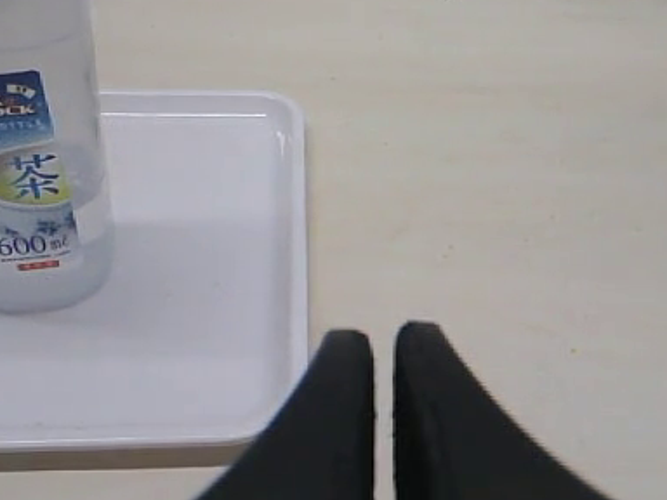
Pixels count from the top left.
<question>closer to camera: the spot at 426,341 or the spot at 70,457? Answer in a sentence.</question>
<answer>Of the spot at 426,341 and the spot at 70,457, the shallower in depth is the spot at 426,341.</answer>
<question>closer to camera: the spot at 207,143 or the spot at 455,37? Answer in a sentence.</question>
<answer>Of the spot at 207,143 and the spot at 455,37, the shallower in depth is the spot at 207,143.</answer>
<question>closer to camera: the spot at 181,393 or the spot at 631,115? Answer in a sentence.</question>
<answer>Of the spot at 181,393 and the spot at 631,115, the shallower in depth is the spot at 181,393.</answer>
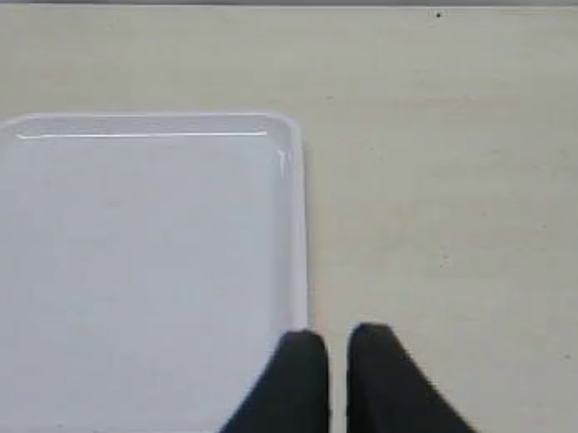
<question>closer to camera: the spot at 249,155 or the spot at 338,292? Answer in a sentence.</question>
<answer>Of the spot at 249,155 and the spot at 338,292, the shallower in depth is the spot at 338,292.</answer>
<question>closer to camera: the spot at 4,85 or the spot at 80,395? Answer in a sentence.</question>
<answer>Of the spot at 4,85 and the spot at 80,395, the shallower in depth is the spot at 80,395.</answer>
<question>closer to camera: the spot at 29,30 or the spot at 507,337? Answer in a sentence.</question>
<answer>Of the spot at 29,30 and the spot at 507,337, the shallower in depth is the spot at 507,337.</answer>
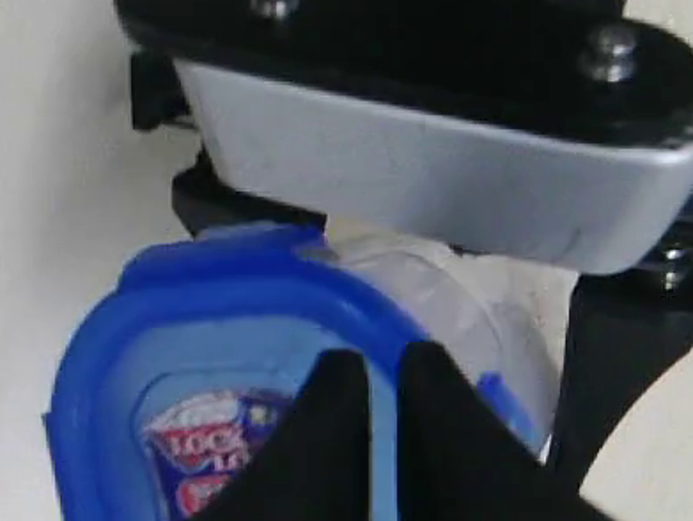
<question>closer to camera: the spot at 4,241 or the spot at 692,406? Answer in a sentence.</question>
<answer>Of the spot at 4,241 and the spot at 692,406, the shallower in depth is the spot at 4,241.</answer>
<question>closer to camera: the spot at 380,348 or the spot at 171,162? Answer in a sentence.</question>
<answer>Of the spot at 380,348 and the spot at 171,162, the shallower in depth is the spot at 380,348.</answer>
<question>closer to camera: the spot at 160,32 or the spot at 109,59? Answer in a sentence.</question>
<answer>Of the spot at 160,32 and the spot at 109,59, the shallower in depth is the spot at 160,32.</answer>
